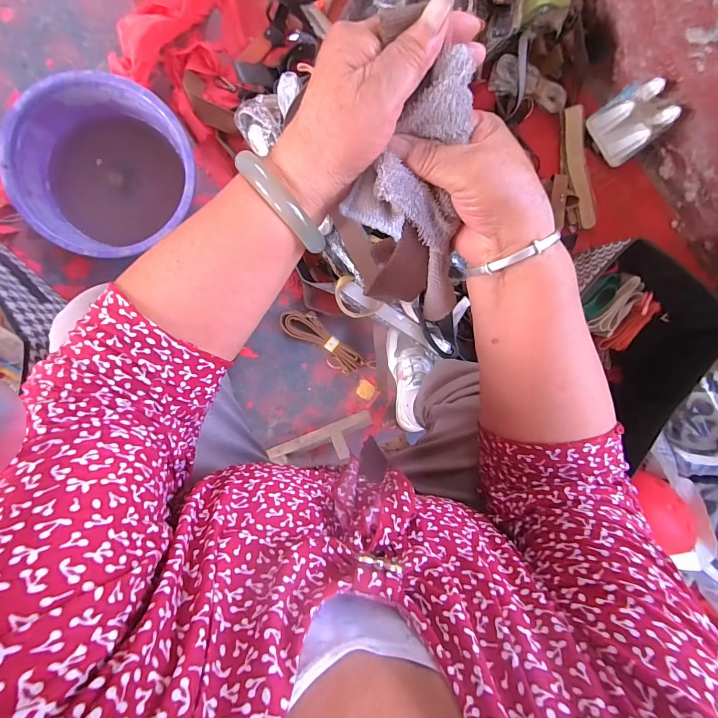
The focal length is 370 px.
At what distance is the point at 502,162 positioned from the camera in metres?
0.216

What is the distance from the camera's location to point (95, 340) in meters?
0.225

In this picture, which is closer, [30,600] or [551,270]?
[30,600]

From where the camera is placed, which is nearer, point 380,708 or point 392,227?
point 380,708

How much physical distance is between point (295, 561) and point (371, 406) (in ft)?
2.012

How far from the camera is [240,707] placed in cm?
15.7

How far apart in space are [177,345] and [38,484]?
9.7 centimetres

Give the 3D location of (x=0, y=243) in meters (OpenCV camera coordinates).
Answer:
(-0.660, -0.213, 0.685)

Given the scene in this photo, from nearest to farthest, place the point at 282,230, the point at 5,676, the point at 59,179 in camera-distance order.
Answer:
the point at 5,676 < the point at 282,230 < the point at 59,179

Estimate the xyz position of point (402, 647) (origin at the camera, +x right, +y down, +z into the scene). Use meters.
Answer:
(0.024, 0.159, 0.205)

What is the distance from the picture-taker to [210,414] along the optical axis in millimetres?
369

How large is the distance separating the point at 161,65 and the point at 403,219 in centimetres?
80.0

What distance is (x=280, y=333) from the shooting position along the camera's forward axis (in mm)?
791

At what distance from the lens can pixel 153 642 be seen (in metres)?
0.158

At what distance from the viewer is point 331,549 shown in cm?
22.9

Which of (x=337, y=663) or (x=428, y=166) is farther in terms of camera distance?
(x=428, y=166)

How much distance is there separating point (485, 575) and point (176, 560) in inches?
7.06

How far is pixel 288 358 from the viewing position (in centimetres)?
79.3

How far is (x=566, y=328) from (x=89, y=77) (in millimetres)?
815

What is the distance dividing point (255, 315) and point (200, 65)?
2.402 feet

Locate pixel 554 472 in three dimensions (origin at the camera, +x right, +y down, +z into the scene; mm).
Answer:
(149, 87, 284)

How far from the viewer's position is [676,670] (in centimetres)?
17.2

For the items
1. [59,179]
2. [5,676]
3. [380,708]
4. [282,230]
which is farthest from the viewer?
[59,179]
